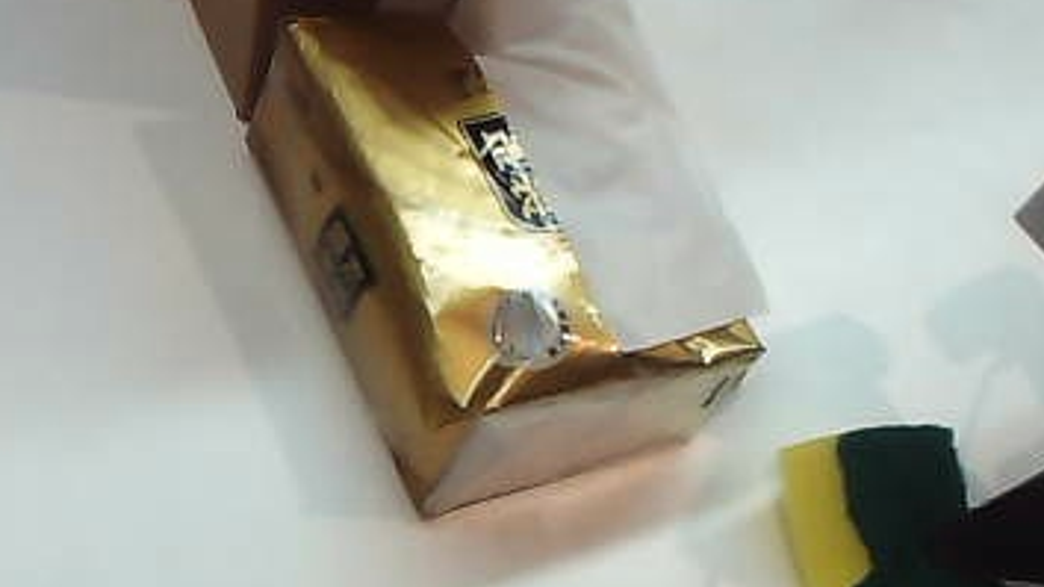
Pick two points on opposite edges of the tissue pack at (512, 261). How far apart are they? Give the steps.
Actual size ≈ 14.1 cm
Edge pixels: (398, 15), (604, 460)
Size in pixels = √((604 - 398)² + (460 - 15)²) = 490 px
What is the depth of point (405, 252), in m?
0.356
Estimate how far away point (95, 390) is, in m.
0.362
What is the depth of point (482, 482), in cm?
37.9
